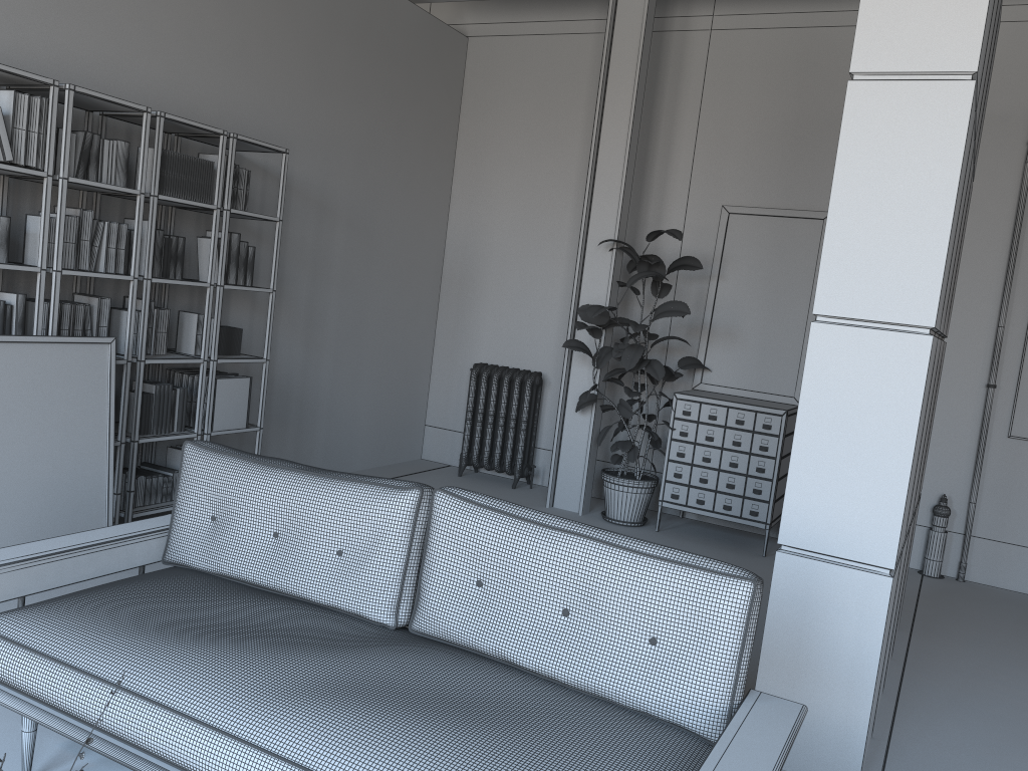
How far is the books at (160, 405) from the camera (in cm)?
492.9
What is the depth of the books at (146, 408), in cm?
485.6
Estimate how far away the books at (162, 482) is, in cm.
509.9
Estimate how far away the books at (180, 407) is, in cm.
503.3
